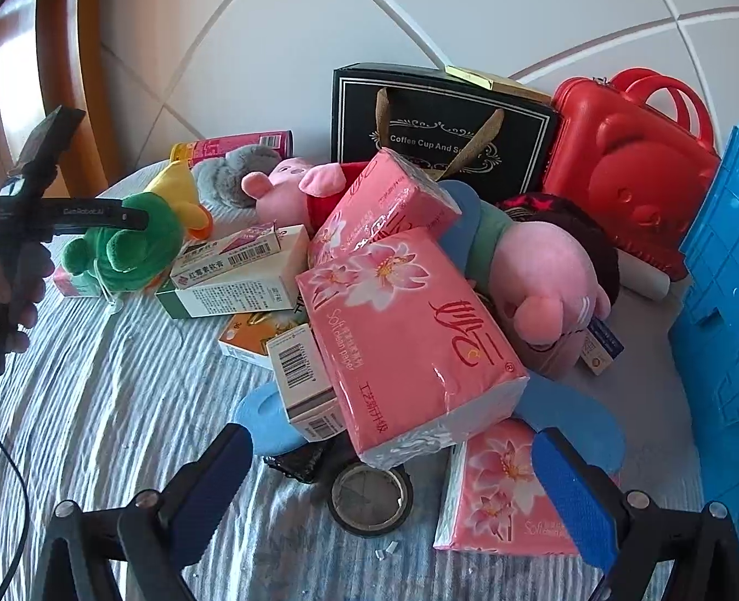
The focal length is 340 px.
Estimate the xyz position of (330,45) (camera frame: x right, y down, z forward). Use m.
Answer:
(-0.068, -0.408, 0.424)

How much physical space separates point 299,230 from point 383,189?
0.346 ft

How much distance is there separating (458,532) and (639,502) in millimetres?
121

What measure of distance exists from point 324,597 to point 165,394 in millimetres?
203

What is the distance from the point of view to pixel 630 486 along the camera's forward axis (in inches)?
7.57

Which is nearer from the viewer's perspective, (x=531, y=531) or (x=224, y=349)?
(x=531, y=531)

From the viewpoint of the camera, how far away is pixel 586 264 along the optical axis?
199 millimetres

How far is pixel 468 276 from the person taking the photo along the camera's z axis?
0.26 metres

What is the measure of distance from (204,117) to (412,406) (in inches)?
26.62

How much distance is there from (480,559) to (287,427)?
6.21 inches

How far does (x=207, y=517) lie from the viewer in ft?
0.24

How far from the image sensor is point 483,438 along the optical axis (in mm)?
181

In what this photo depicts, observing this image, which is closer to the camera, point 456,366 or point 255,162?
point 456,366

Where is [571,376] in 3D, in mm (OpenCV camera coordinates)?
(191, 68, 272)

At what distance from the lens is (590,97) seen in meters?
0.28

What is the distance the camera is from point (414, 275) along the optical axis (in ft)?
0.58

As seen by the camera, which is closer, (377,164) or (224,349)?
(377,164)

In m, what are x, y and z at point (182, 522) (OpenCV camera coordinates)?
(-0.047, 0.053, 0.060)

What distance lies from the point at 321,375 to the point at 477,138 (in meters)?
0.33

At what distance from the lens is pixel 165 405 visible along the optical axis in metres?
0.24

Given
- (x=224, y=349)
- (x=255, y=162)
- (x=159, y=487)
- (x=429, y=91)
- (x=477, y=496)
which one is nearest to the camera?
(x=477, y=496)

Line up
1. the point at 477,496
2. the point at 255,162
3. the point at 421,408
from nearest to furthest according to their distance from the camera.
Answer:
the point at 421,408 → the point at 477,496 → the point at 255,162

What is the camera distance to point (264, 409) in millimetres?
208
